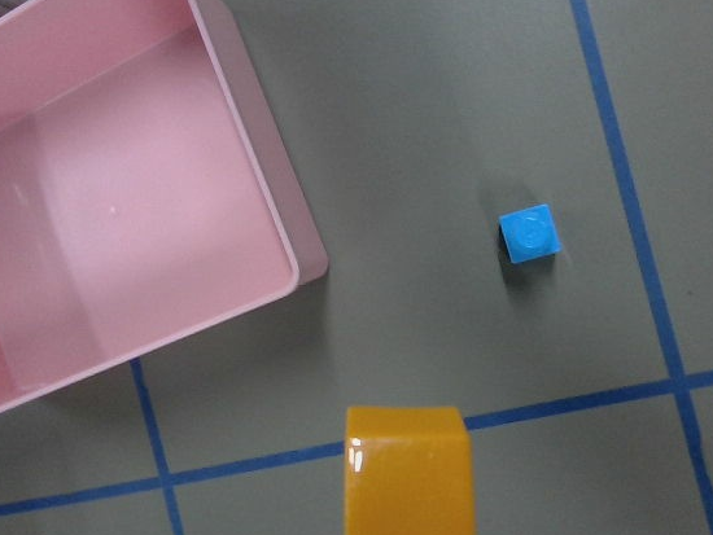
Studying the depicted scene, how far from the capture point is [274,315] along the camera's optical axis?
0.46 meters

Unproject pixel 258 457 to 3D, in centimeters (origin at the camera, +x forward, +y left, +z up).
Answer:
(47.0, 7.6, -14.9)

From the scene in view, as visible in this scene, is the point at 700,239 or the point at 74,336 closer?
the point at 700,239

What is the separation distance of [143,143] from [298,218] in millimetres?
165

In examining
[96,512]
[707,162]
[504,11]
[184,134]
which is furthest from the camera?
[96,512]

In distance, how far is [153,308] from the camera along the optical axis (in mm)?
486

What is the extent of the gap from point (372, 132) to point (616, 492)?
304mm

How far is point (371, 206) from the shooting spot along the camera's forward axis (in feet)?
1.45

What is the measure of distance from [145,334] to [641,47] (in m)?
0.42

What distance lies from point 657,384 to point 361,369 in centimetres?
20.4

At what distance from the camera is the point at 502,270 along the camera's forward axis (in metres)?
0.42

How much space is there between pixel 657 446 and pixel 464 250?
183 millimetres

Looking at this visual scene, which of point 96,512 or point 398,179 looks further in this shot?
point 96,512

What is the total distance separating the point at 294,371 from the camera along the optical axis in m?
0.46

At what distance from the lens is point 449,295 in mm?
431

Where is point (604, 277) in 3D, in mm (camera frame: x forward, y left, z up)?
(406, -168, -7)

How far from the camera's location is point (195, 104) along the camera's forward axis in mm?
472

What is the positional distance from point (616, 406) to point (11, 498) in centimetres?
50.5

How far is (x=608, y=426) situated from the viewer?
40.8 centimetres

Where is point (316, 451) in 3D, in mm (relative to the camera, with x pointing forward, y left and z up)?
(459, 30, -140)

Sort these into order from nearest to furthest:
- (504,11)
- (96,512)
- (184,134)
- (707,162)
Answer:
(707,162)
(504,11)
(184,134)
(96,512)

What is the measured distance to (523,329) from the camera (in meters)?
0.42

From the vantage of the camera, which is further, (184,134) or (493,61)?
(184,134)
